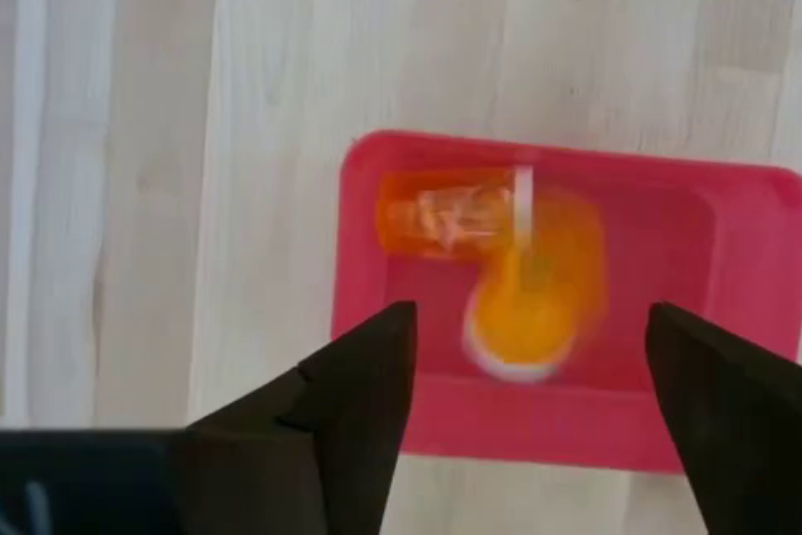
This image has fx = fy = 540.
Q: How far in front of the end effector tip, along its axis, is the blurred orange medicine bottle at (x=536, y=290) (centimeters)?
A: 15.3
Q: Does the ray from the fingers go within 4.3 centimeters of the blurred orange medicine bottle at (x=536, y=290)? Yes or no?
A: No.
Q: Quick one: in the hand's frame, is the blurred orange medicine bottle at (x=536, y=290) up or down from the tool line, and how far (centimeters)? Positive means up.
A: -6.1
